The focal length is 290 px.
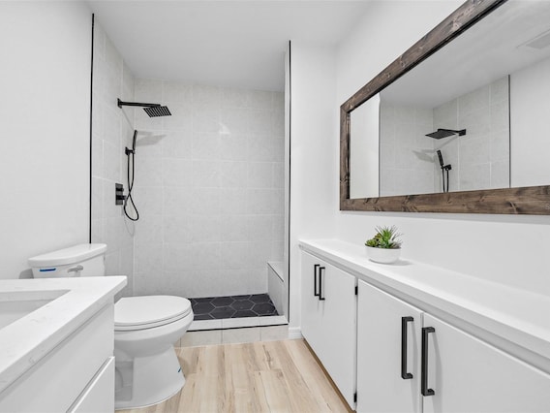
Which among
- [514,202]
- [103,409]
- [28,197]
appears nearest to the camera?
[103,409]

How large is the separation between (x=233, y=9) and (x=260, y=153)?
145 centimetres

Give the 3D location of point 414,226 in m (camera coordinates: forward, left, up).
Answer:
(1.43, -0.69, -0.10)

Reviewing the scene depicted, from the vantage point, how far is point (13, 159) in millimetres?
1169

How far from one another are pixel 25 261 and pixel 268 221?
215 centimetres

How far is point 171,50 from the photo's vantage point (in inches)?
92.9

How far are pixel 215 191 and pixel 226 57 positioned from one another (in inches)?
49.6

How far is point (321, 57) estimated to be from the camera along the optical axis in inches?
89.5

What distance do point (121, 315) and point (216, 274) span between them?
1.50m

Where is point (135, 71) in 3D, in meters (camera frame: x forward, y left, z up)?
(2.71, 1.32, 1.28)

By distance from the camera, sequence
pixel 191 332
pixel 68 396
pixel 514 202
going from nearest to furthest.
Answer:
pixel 68 396, pixel 514 202, pixel 191 332

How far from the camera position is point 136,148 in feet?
9.26

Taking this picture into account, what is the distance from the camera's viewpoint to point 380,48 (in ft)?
5.76

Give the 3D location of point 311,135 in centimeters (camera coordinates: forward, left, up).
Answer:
(224, -28, 55)

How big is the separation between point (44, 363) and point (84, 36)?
2026 millimetres

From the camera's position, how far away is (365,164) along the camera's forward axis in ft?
6.23

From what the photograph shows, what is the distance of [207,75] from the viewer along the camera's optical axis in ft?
9.12

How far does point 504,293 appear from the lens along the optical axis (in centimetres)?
91

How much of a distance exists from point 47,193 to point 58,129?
0.35m

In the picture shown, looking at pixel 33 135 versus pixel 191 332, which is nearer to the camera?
pixel 33 135

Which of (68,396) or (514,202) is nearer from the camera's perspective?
(68,396)

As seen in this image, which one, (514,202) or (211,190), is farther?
(211,190)

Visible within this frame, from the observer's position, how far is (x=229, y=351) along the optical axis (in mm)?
2000
